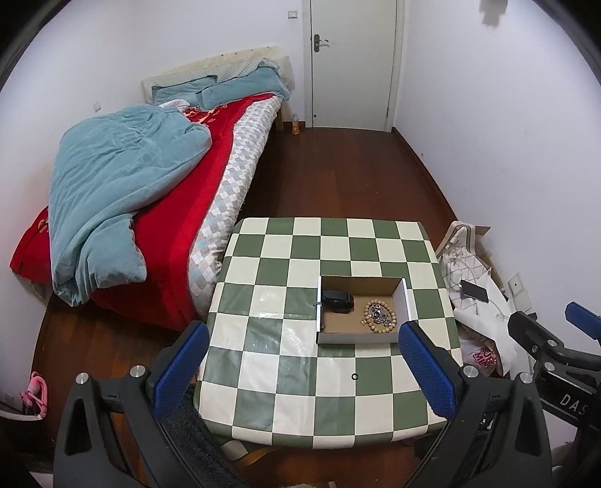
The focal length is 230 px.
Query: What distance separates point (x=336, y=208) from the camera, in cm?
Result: 136.4 cm
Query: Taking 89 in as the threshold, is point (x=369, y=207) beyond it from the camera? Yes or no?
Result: no
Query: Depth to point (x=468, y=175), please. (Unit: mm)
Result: 1024 mm
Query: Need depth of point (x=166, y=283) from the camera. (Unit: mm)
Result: 548 mm
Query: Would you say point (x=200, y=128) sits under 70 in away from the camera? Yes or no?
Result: yes
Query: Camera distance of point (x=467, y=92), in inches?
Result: 31.9 in
